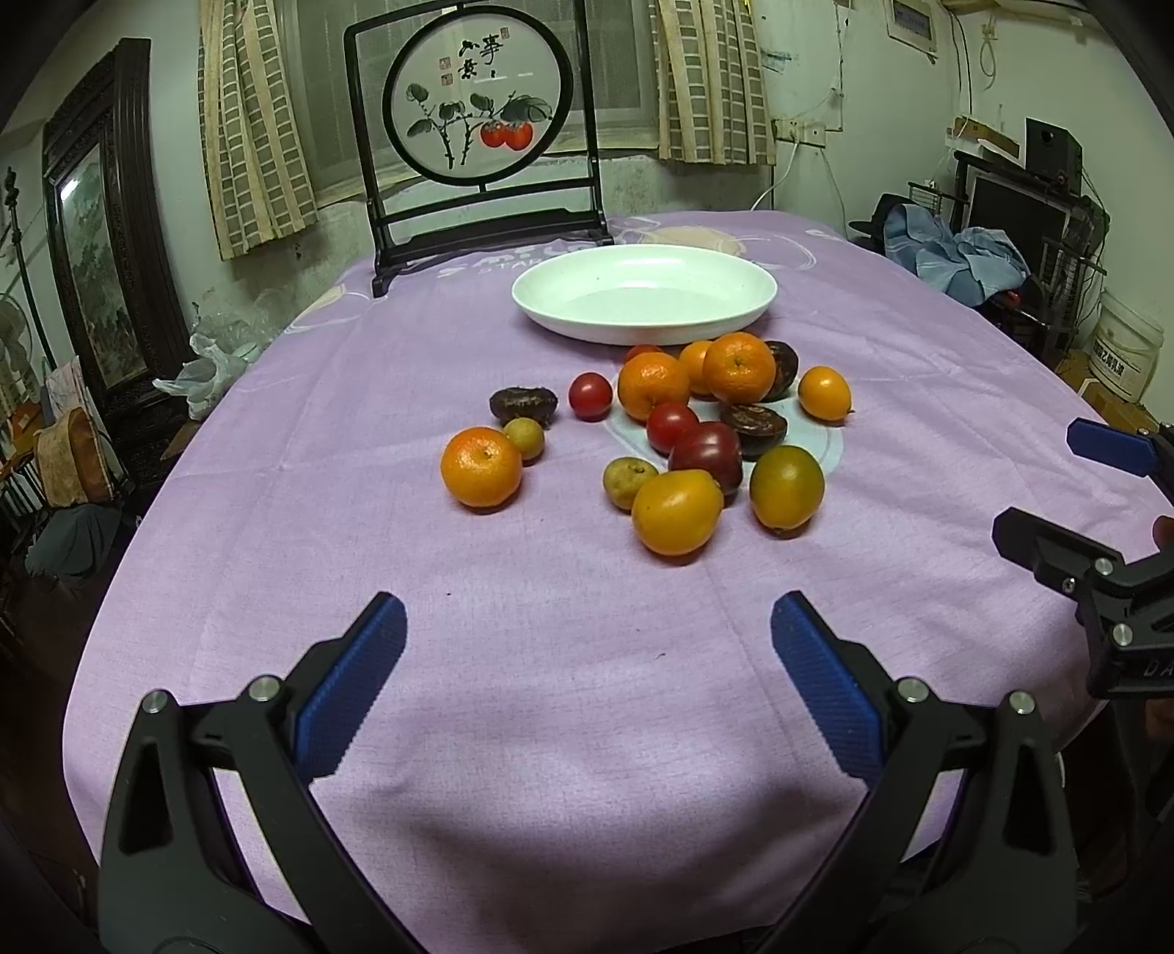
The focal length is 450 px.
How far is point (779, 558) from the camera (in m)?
0.19
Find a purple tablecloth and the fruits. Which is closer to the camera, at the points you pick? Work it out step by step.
Purple tablecloth: at (514, 588), depth ~ 19.6 cm
Fruits: at (661, 426), depth ~ 24.3 cm
Comparison: 19.6 < 24.3
Closer: purple tablecloth
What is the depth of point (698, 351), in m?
0.28
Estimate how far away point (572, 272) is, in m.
0.48
